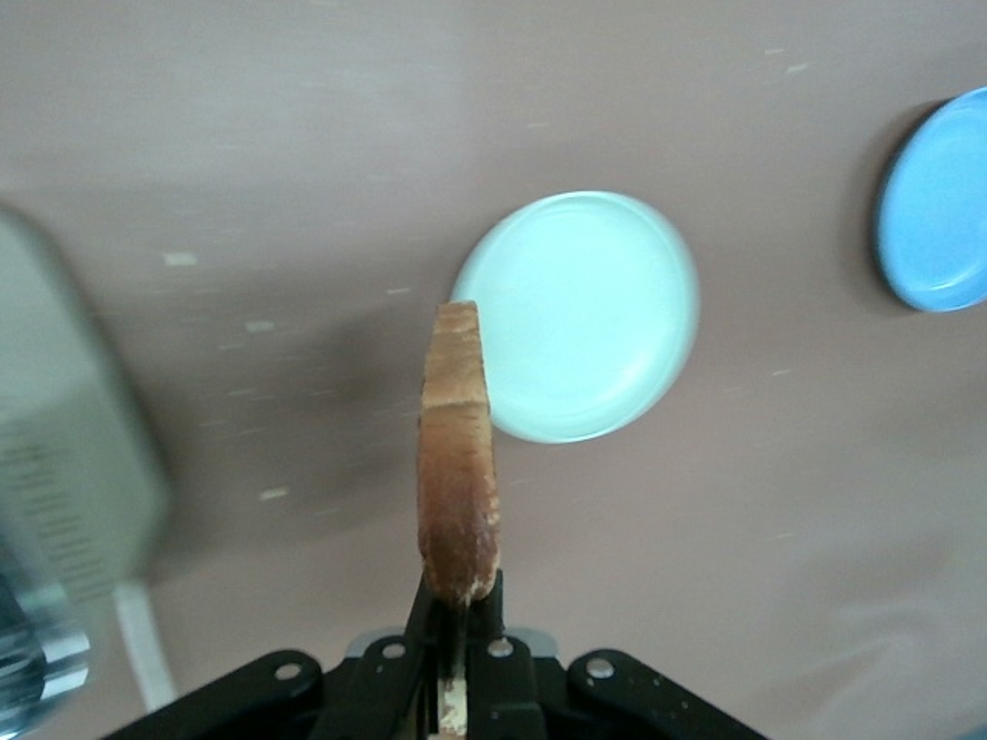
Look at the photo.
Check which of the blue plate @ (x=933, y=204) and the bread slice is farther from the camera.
blue plate
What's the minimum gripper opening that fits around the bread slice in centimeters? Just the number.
1.9
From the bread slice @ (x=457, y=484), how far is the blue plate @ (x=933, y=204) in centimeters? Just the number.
59.6
